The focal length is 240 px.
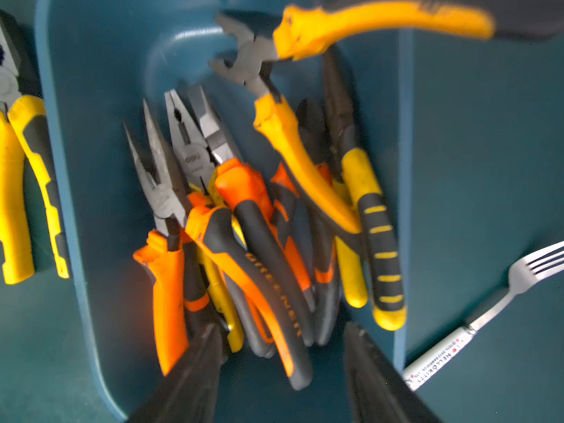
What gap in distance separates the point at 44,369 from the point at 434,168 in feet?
1.158

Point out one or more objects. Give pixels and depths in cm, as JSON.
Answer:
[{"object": "silver fork", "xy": [532, 273], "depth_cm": 19.2}]

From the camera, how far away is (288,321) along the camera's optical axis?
110mm

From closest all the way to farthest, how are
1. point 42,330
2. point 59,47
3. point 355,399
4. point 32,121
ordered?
point 355,399 < point 59,47 < point 32,121 < point 42,330

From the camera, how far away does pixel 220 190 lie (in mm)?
128

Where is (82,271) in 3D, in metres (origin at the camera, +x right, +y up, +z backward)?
(-0.100, -0.028, -0.116)

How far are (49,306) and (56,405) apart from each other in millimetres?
85

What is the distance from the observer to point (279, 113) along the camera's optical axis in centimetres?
12.6

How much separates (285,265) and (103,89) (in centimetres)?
13.5

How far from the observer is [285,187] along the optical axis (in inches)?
5.89

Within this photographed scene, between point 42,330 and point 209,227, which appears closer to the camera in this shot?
point 209,227

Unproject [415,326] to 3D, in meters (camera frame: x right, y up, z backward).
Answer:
(0.108, -0.087, -0.198)

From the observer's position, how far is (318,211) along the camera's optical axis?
0.424ft

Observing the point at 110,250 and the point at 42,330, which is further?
the point at 42,330

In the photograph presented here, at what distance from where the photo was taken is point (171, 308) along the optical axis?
0.126 metres

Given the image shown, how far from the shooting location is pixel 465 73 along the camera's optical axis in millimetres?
173

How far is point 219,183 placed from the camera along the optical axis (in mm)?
127

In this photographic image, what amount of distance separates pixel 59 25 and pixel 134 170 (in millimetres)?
70
